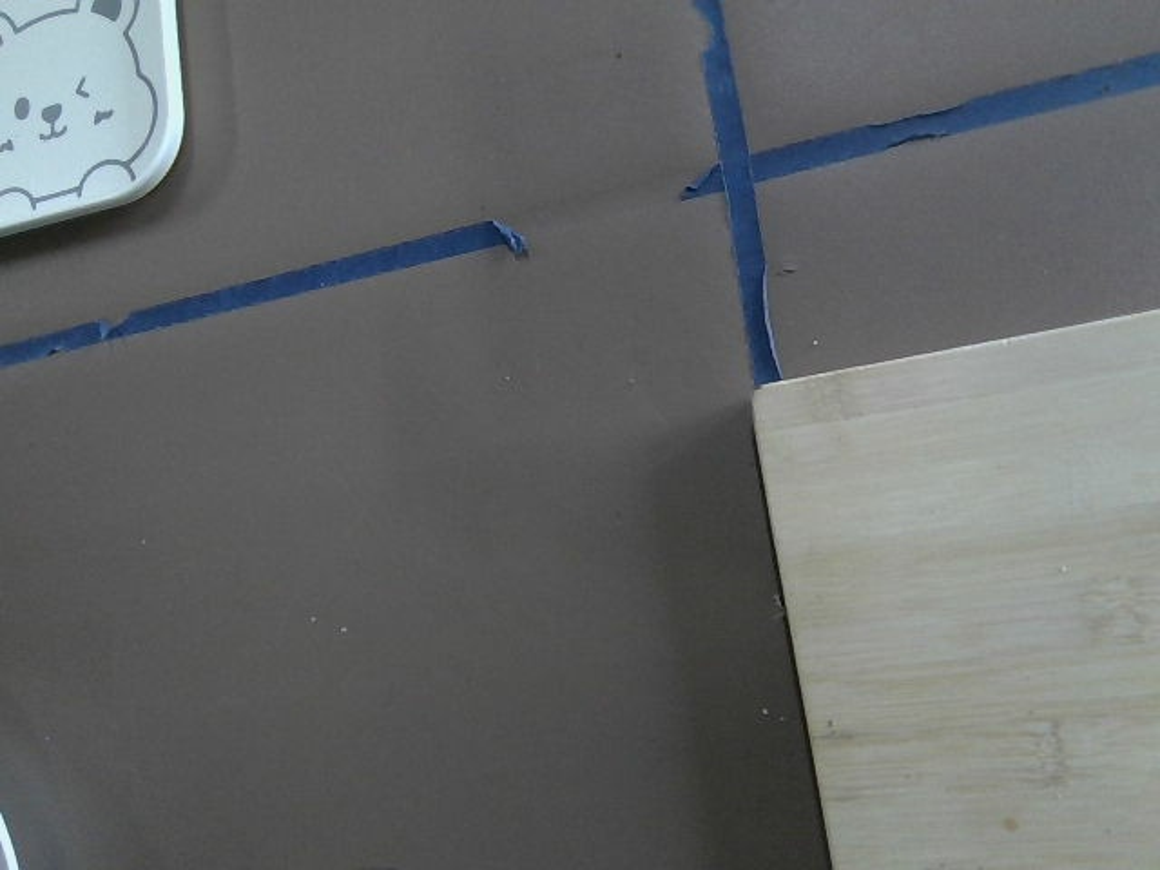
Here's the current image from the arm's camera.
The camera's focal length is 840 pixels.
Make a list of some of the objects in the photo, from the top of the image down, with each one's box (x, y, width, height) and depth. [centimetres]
1. white bear tray: [0, 0, 185, 236], 36.5 cm
2. blue tape: [694, 0, 87, 384], 29.2 cm
3. blue tape: [683, 53, 477, 146], 26.9 cm
4. blue tape: [0, 221, 529, 147], 31.4 cm
5. wooden cutting board: [756, 312, 404, 558], 24.8 cm

